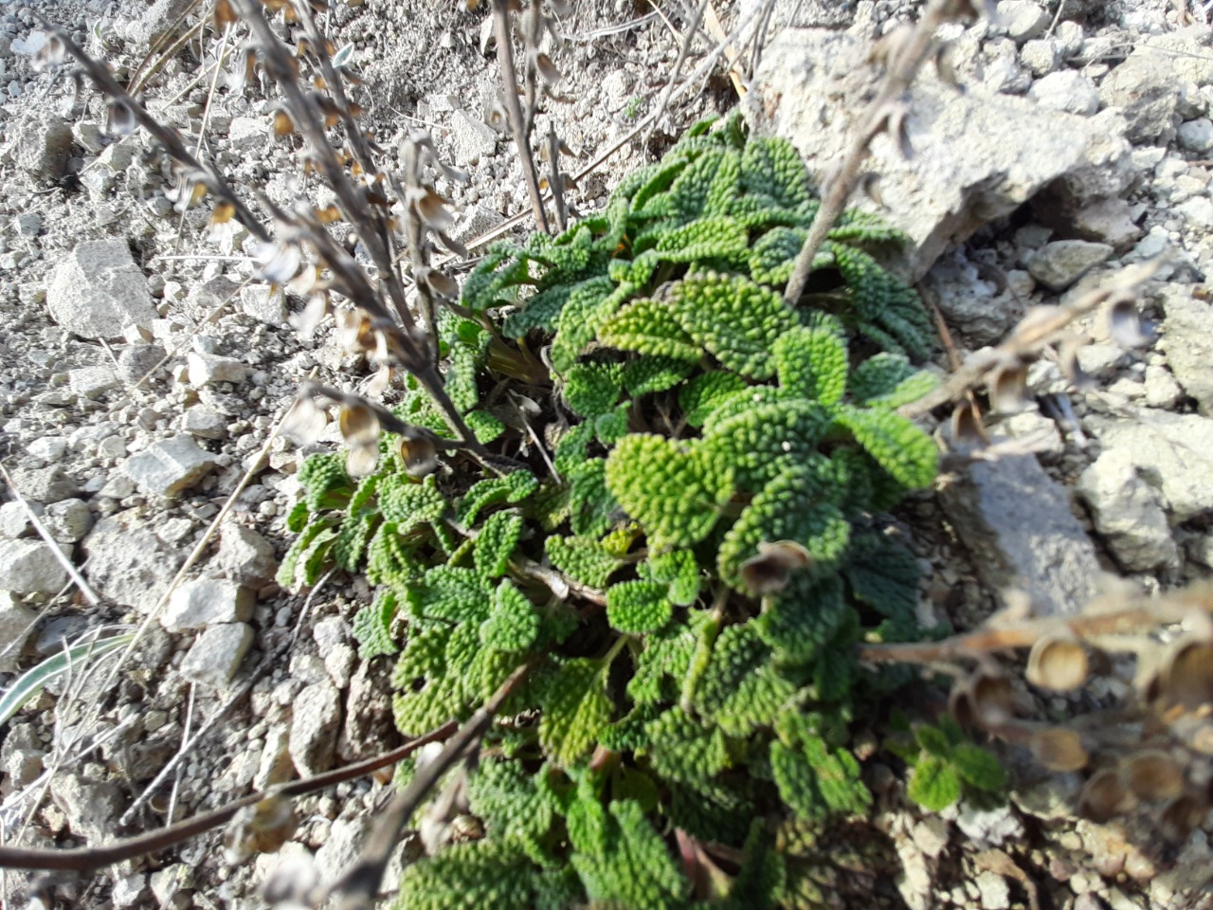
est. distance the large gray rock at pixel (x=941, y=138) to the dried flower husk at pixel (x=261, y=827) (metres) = 0.21
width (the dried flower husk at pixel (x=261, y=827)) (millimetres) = 9
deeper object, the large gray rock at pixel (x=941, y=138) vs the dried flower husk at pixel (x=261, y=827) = large gray rock
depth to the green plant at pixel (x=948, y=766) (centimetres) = 14
